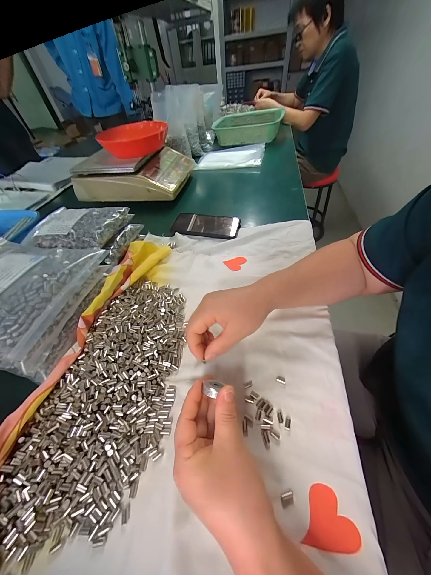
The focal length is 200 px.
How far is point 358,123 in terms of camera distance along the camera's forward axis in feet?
3.75

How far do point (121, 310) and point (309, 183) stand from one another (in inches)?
52.97

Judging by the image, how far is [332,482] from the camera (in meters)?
0.20

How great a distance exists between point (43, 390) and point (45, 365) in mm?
42

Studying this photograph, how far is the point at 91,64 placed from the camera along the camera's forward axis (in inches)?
53.69

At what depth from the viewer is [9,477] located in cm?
21.1

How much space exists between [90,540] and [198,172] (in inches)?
35.03

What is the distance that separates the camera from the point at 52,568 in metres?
0.18

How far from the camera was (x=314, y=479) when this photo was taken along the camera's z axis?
7.93 inches

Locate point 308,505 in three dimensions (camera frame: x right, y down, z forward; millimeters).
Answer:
(87, 203, 191)

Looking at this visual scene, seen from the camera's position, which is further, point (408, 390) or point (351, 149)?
point (351, 149)

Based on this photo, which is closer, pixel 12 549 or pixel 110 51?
pixel 12 549

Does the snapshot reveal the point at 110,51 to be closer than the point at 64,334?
No

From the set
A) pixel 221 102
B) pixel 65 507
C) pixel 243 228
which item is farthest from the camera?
pixel 221 102

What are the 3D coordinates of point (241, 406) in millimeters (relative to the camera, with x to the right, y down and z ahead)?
(32, 144, 247)

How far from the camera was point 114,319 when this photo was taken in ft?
1.09

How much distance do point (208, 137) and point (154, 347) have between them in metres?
1.04

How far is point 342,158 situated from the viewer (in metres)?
1.26

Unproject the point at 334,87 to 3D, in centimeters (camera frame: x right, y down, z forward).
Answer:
(52.4, -87.9, 89.7)

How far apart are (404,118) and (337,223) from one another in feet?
2.22

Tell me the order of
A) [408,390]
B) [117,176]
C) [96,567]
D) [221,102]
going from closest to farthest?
[96,567], [408,390], [117,176], [221,102]

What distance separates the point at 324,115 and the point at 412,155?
36.28 inches

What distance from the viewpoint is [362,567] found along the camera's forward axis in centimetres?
16.5
